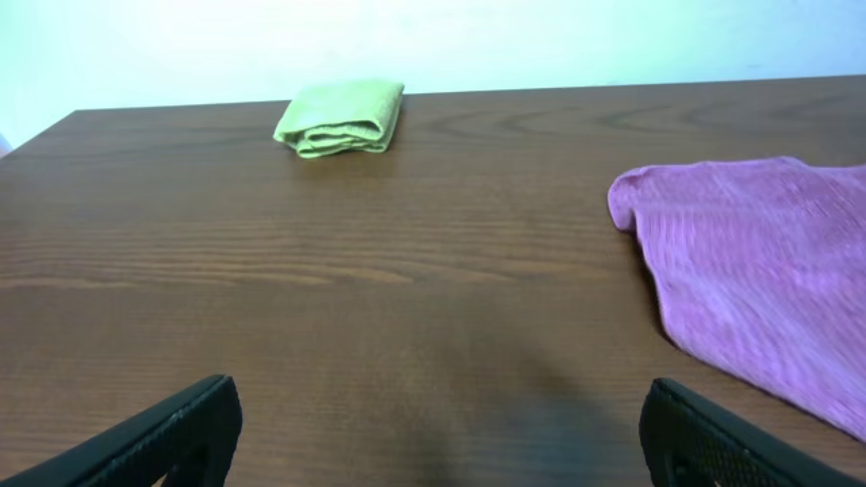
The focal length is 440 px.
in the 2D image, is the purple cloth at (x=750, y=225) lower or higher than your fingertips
The purple cloth at (x=750, y=225) is higher in the 2D image.
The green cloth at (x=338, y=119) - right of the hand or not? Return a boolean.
False
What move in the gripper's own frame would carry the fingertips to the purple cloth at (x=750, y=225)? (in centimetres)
Go 25.4 cm to the right, 6.9 cm down and 25.2 cm forward.
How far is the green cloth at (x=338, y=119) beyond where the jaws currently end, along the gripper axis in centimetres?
The green cloth at (x=338, y=119): 39.1 cm.
